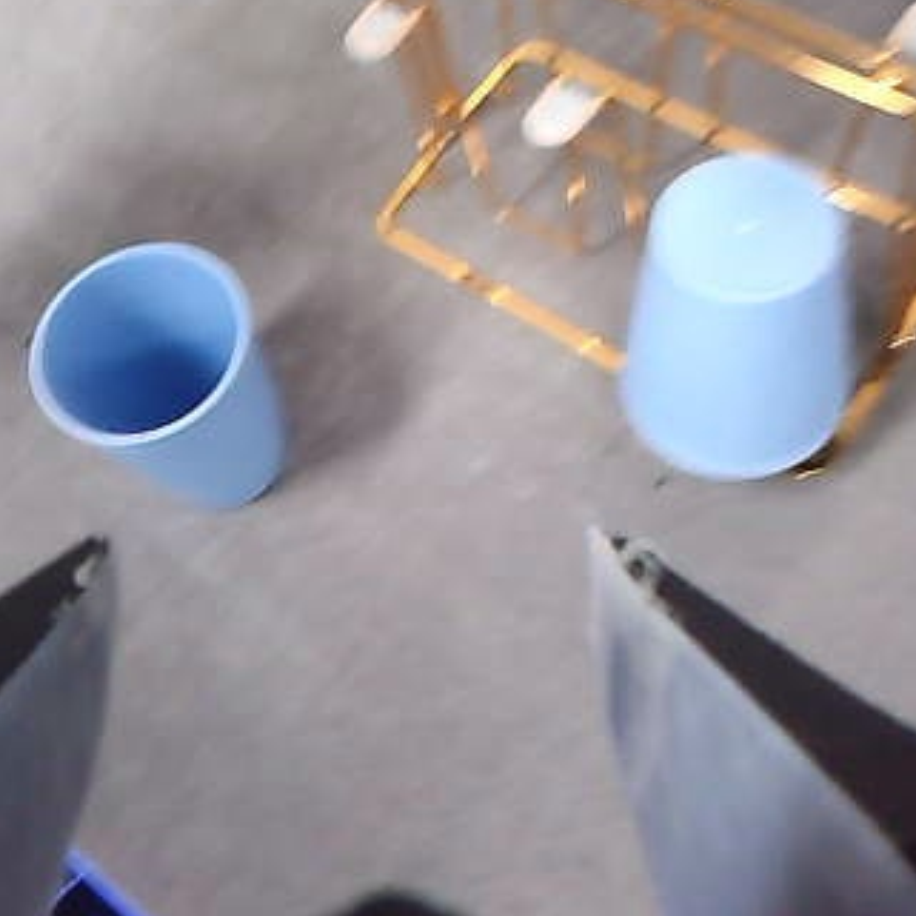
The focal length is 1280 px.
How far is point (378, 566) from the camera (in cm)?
52.9
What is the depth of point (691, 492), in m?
0.52
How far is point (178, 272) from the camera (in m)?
0.50
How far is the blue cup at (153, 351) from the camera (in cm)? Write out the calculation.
Physical span ≈ 10.4 cm
Edges: (55, 298), (283, 422)
Span in pixels = √((283 - 55)² + (422 - 298)²) = 260 px
Distance from the camera = focal length · physical span / span in pixels = 1280 · 10.4 / 260 = 51.2 cm
